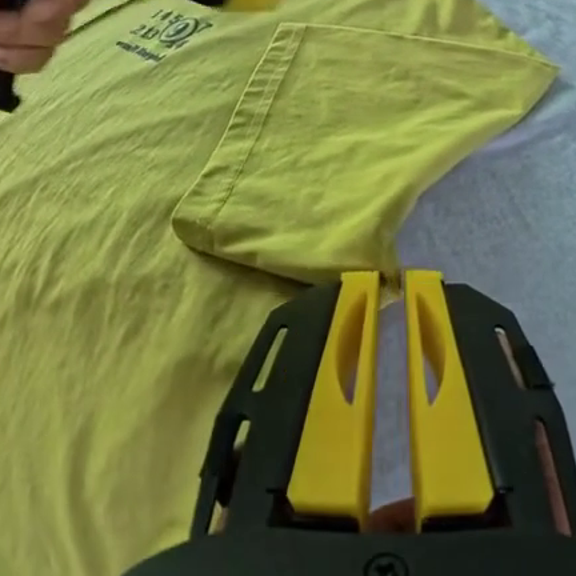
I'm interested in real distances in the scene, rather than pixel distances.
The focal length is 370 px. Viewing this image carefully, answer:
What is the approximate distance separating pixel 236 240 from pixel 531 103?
0.281 meters

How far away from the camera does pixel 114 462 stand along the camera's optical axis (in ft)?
0.729

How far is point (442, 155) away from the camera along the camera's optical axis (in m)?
0.243

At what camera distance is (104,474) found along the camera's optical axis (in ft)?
0.725

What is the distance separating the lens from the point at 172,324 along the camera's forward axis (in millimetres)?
242

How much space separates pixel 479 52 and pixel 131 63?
14.54 inches

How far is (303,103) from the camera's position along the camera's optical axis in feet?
0.966

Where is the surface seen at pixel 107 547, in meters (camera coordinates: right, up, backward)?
(-0.133, -0.166, -0.206)

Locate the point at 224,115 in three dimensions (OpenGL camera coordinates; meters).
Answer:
(-0.060, 0.144, -0.304)

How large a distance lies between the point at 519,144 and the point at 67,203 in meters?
0.388

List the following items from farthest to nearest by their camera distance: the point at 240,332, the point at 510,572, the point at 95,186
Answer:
1. the point at 95,186
2. the point at 240,332
3. the point at 510,572

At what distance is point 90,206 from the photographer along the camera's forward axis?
294 mm

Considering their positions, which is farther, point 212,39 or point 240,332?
point 212,39

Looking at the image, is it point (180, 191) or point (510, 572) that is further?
point (180, 191)

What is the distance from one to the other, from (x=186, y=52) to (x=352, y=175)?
0.818 feet

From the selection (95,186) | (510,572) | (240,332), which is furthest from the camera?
(95,186)

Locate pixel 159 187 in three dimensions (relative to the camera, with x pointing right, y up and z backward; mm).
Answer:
(-103, 76, -285)

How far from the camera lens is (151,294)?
253mm

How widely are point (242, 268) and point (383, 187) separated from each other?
0.354 feet

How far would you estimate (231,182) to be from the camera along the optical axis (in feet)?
0.877

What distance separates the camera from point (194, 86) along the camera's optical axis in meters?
0.326

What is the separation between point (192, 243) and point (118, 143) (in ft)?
0.491
